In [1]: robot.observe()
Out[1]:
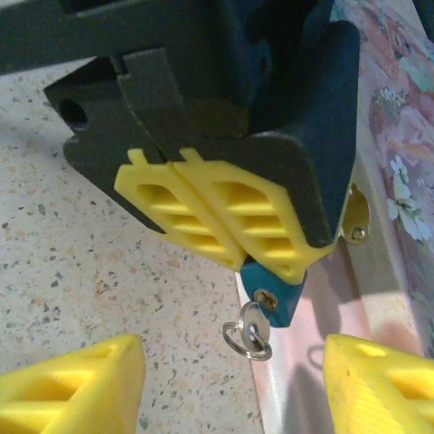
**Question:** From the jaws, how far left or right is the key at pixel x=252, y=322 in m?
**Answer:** right 0.006 m

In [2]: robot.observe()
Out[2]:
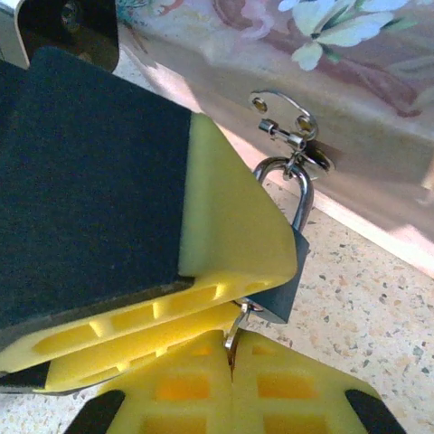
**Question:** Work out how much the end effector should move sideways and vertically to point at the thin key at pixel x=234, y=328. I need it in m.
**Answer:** right 0.000 m; up 0.007 m

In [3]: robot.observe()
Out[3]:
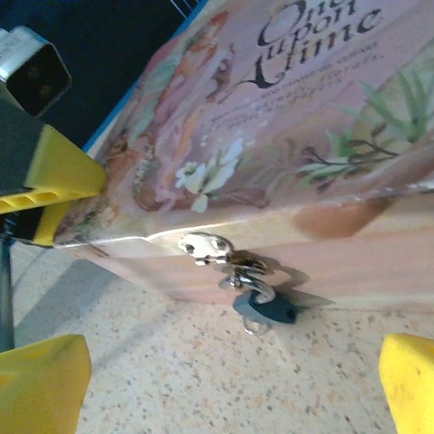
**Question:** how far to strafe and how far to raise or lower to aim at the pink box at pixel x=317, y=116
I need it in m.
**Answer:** right 0.026 m; up 0.052 m

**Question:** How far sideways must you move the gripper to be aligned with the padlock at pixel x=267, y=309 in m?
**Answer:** right 0.016 m

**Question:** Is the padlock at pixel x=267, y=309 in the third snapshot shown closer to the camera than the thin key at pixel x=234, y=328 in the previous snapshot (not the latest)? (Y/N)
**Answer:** N

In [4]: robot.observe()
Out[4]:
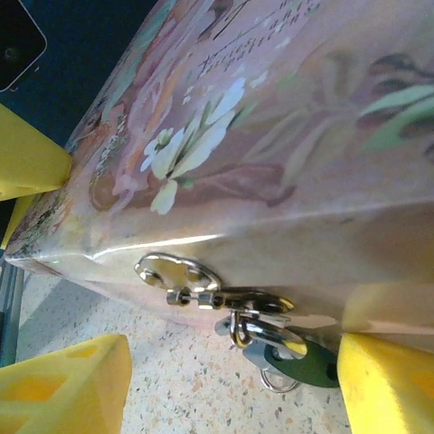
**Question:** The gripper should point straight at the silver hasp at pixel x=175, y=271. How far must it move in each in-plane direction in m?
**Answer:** left 0.012 m; up 0.033 m

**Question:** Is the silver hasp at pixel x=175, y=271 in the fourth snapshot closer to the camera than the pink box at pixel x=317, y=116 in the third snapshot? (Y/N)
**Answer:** Y

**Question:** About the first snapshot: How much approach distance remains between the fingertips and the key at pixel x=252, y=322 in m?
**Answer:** 0.015 m

